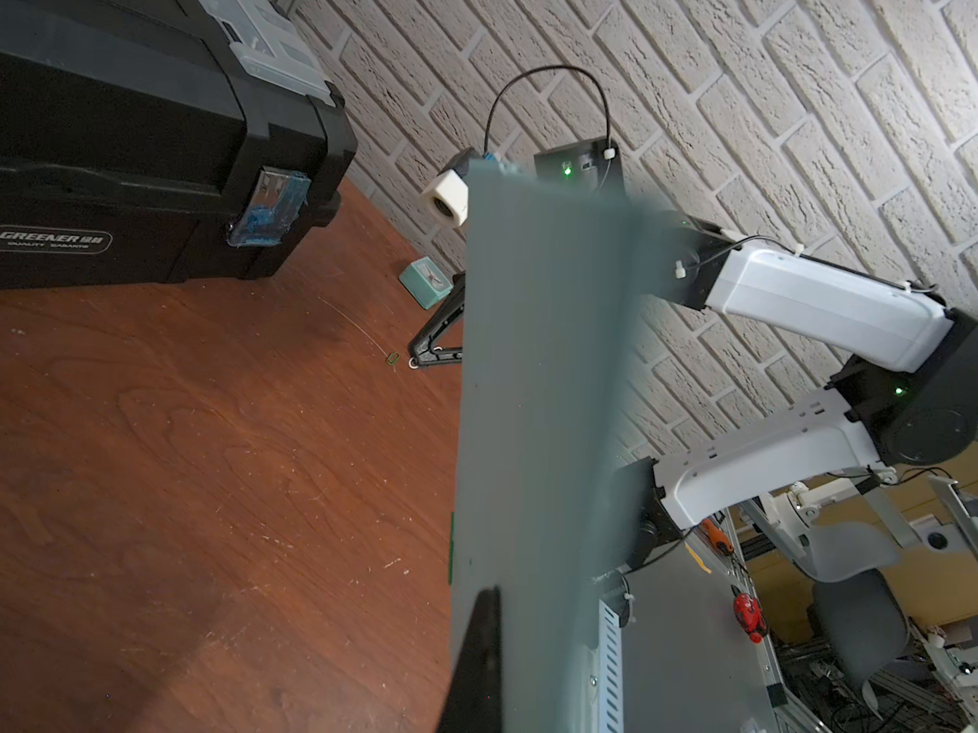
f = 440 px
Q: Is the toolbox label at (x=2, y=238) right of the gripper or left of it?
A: Left
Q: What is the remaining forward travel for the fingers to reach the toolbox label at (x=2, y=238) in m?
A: 0.192 m
